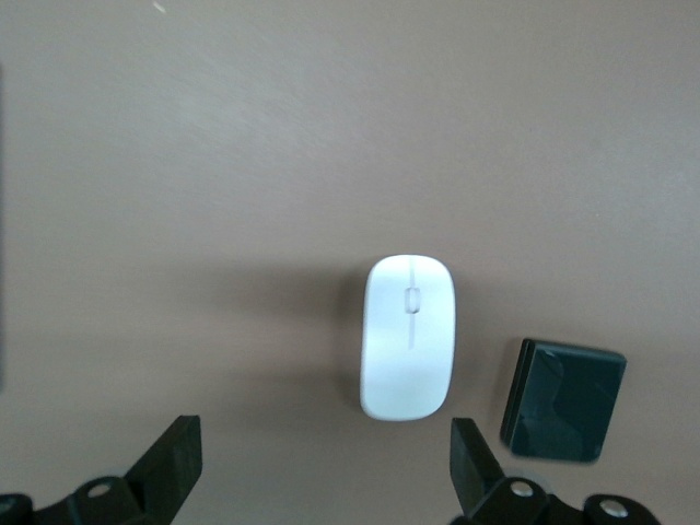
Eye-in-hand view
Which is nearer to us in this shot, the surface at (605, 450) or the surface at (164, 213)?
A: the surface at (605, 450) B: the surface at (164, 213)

B

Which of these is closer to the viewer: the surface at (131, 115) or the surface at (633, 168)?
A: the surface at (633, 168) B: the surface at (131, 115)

B

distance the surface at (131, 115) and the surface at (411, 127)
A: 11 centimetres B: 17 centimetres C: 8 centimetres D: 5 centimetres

B

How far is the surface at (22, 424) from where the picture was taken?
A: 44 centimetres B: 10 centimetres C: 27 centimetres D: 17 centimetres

C

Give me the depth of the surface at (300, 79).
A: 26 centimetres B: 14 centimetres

A

